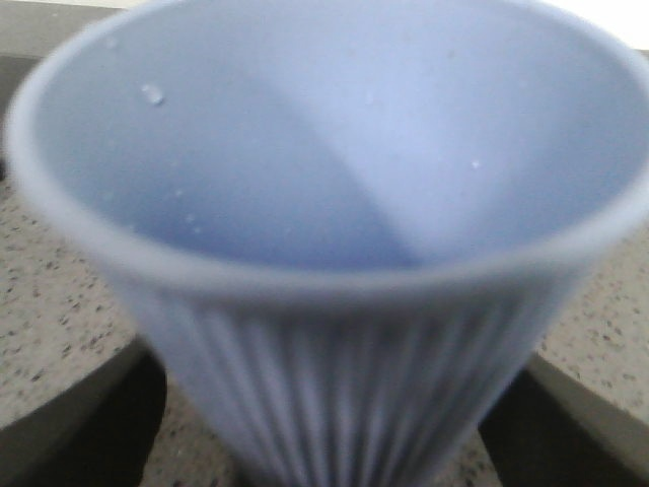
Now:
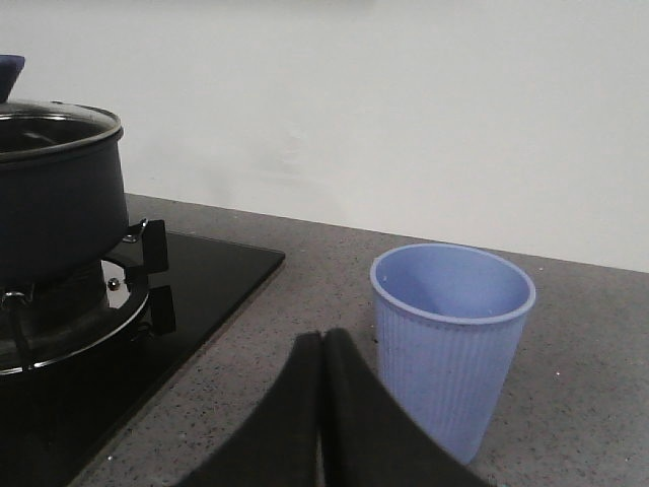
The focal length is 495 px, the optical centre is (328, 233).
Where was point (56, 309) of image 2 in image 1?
out of view
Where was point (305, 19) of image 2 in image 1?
out of view
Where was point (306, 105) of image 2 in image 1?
out of view
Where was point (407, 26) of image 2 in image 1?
out of view
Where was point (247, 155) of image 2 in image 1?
out of view
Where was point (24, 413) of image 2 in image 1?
out of view
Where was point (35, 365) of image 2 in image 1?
out of view
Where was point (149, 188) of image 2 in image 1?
out of view
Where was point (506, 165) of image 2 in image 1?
out of view
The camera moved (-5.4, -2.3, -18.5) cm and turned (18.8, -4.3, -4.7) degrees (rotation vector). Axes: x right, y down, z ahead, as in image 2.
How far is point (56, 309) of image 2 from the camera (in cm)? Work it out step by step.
Same point in image 1: out of view, so can't triangulate
Depth ~ 35.3 cm
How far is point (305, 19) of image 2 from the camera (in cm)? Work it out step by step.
Same point in image 1: out of view, so can't triangulate
Depth ~ 52.5 cm
